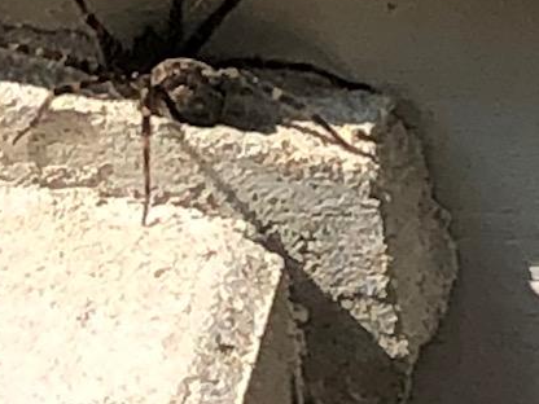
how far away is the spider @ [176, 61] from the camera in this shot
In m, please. Roughly 0.504 m
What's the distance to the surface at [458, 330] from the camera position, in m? Roughly 0.540 m
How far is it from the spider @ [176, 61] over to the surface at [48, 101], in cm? Roughly 2.5 cm
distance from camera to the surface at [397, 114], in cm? Roughly 51.1 cm
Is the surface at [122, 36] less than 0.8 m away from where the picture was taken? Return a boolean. True
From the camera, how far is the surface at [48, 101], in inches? Roughly 19.7 in
